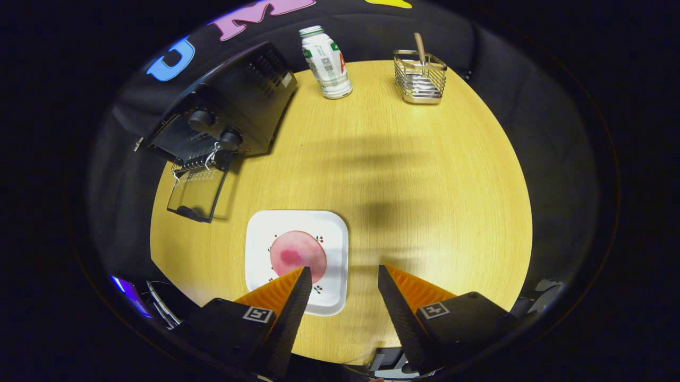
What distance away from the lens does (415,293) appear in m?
0.088

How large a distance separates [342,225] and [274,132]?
0.243m

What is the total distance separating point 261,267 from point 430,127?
14.23 inches

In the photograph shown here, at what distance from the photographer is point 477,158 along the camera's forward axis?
7.63 inches

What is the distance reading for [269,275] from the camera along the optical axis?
22.2 cm

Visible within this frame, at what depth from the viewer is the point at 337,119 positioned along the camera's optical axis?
10.54 inches

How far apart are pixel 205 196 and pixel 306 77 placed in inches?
16.73

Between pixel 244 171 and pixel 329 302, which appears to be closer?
pixel 329 302

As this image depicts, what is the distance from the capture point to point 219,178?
0.300m

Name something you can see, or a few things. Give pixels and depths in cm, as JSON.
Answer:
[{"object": "round wooden counter", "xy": [425, 175], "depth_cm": 20.8}]

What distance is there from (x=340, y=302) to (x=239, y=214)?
0.762 ft

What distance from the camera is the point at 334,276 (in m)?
0.200

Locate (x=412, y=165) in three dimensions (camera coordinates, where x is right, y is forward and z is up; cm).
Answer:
(9.0, 21.5, 4.9)

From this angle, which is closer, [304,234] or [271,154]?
[304,234]

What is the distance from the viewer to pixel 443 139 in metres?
0.215

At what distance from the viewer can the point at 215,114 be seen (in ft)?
0.500

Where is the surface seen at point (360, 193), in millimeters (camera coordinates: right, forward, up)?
(20, 223, 6)

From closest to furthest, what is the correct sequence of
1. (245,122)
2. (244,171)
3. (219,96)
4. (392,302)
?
(392,302)
(219,96)
(245,122)
(244,171)
